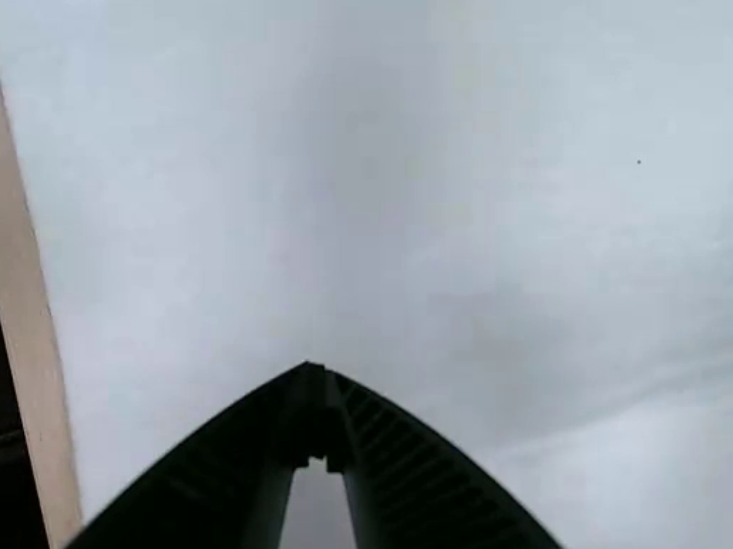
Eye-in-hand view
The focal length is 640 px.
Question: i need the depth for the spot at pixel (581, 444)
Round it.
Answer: The z-distance from the camera to the spot at pixel (581, 444) is 0.22 m.

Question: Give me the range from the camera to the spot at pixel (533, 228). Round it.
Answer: The distance between the lens and the spot at pixel (533, 228) is 0.23 m.

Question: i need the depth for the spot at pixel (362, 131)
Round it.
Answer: Measured from the camera, the spot at pixel (362, 131) is 0.23 m away.

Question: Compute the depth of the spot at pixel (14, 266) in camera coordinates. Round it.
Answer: In camera coordinates, the spot at pixel (14, 266) has a depth of 0.21 m.

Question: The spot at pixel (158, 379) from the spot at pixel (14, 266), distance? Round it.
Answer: The real-world distance between the spot at pixel (158, 379) and the spot at pixel (14, 266) is approximately 0.06 m.

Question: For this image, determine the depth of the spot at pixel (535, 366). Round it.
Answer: The spot at pixel (535, 366) has a depth from the camera of 0.22 m.

